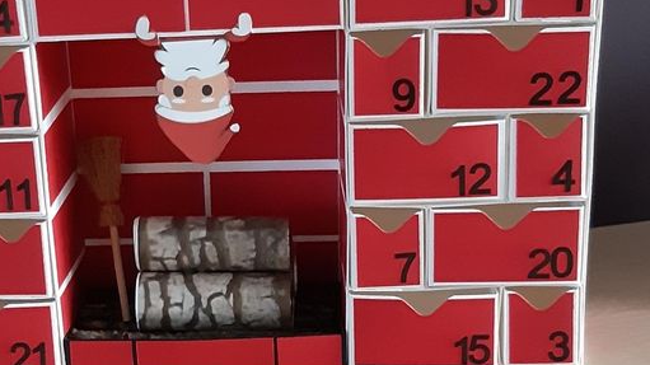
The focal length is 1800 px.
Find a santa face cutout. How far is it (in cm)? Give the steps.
Location: (195, 89)
Edge pixels: (191, 38), (201, 162)
Size in the image = √((201 − 191)² + (162 − 38)²) = 124 px
Real size ≈ 6.3 cm
Depth = focal length × real size ÷ size in the image = 1800 × 6.3 ÷ 124 = 91.5 cm
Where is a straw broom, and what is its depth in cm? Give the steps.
Location: (108, 199)
Edge pixels: (96, 136), (127, 322)
Size in the image = √((127 − 96)² + (322 − 136)²) = 189 px
Real size ≈ 10.1 cm
Depth = focal length × real size ÷ size in the image = 1800 × 10.1 ÷ 189 = 96.2 cm
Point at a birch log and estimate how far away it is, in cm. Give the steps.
Location: (211, 244)
Edge pixels: (134, 242), (289, 247)
Size in the image = √((289 − 134)² + (247 − 242)²) = 155 px
Real size ≈ 8.2 cm
Depth = focal length × real size ÷ size in the image = 1800 × 8.2 ÷ 155 = 95.2 cm
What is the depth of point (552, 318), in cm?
90.8
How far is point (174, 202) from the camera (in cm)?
99.4
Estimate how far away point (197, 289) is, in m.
0.943
